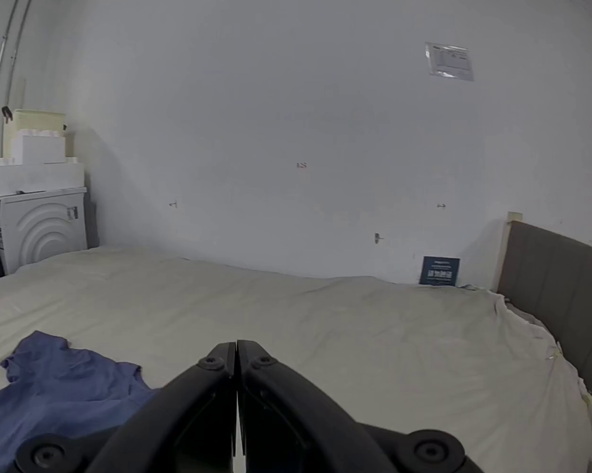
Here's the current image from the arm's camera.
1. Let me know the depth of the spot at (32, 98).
About 119.3 cm
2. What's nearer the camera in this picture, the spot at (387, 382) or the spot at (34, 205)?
The spot at (387, 382)
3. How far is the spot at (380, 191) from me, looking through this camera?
About 108.9 cm
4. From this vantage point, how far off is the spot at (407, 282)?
About 114.0 cm
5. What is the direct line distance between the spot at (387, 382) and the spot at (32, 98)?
About 270.3 cm
